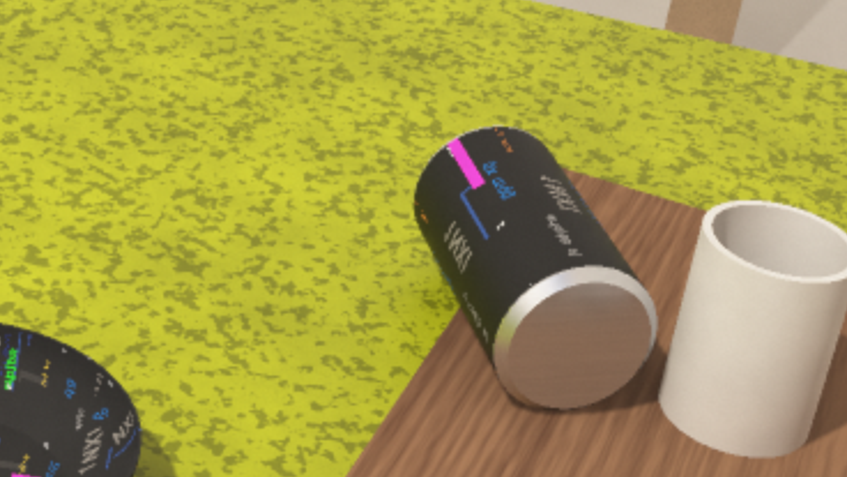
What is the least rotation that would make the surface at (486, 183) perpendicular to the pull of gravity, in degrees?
33°
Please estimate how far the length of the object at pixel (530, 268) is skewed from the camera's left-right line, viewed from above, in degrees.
74°
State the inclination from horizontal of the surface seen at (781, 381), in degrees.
90°
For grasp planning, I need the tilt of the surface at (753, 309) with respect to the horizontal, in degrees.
90°
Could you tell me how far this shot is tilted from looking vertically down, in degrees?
61°
